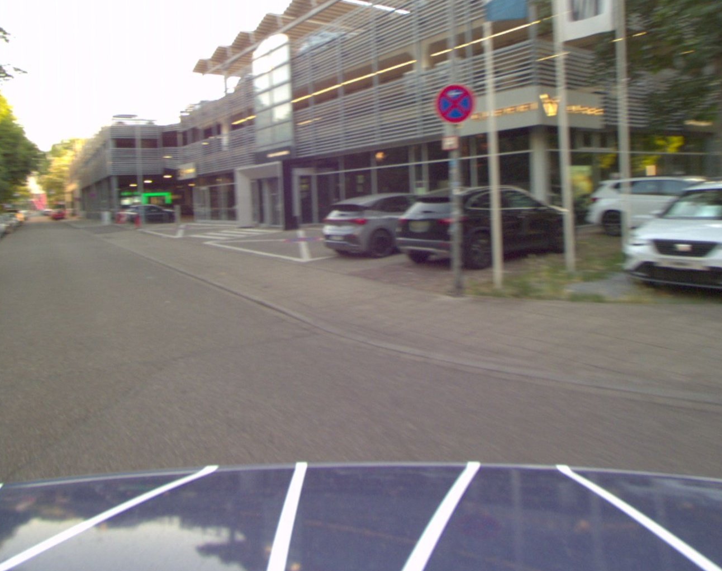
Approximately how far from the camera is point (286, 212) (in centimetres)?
2480

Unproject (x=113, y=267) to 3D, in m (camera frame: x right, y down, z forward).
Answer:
(-7.37, -0.52, 14.31)

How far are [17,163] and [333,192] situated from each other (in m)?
37.2

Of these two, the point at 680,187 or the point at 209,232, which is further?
the point at 209,232

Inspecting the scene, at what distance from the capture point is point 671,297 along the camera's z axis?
813 cm

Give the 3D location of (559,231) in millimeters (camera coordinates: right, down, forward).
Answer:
(4228, -1233, 11648)

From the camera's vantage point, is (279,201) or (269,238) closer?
(269,238)

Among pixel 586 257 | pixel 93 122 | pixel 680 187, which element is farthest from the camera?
pixel 93 122

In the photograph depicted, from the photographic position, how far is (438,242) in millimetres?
10090

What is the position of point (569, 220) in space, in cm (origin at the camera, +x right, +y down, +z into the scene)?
(367, -122, 962)

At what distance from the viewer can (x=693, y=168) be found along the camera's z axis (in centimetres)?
2143

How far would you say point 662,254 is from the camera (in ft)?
23.8

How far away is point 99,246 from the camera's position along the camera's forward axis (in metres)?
22.3

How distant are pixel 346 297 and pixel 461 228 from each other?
105 inches

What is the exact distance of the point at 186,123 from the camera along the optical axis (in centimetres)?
3359

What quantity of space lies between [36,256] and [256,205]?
35.2ft

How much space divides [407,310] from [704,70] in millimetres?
9330

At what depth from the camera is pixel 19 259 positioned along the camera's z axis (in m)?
16.9

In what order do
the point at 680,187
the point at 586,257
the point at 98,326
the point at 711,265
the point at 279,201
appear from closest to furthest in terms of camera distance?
the point at 711,265, the point at 98,326, the point at 586,257, the point at 680,187, the point at 279,201

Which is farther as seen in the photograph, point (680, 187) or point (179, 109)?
point (179, 109)

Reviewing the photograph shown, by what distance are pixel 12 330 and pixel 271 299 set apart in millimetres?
3958

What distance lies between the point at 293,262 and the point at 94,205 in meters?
55.8

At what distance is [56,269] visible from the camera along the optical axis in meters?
13.8
